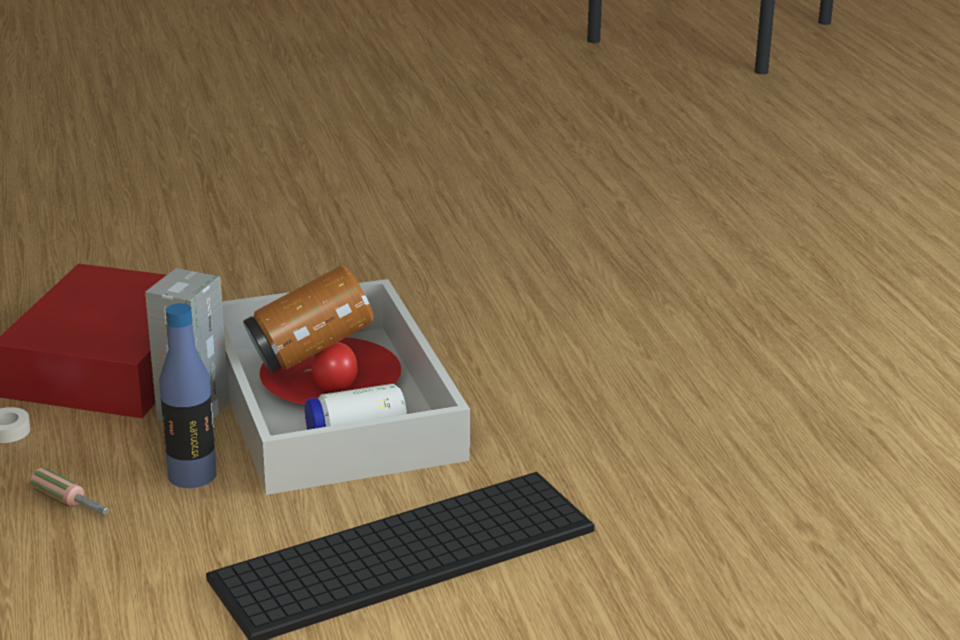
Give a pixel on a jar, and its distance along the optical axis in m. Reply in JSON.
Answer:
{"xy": [309, 319], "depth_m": 2.176}

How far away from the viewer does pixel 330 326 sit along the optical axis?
2186 mm

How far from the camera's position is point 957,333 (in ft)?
7.998

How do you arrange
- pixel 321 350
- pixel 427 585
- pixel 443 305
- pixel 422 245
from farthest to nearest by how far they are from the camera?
pixel 422 245, pixel 443 305, pixel 321 350, pixel 427 585

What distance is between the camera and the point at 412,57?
3493 mm

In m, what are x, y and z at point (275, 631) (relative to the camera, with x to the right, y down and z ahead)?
(-0.218, 0.333, 1.803)

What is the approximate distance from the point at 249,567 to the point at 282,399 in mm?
396

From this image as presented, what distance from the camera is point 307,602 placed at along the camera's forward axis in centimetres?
183.5

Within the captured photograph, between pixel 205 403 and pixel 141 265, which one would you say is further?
pixel 141 265

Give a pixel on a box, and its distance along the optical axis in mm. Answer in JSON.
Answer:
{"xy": [84, 344], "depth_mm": 2213}

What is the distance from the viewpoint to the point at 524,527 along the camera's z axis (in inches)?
77.37

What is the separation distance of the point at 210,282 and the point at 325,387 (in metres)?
0.217

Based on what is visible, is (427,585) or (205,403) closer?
(427,585)

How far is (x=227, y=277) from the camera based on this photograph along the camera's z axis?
257.6cm

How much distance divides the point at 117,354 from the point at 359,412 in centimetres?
33.5

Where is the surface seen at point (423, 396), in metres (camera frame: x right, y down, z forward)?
(-0.076, 0.102, 2.257)

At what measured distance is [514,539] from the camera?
1944 millimetres

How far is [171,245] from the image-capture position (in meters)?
2.675

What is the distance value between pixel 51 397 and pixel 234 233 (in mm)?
573
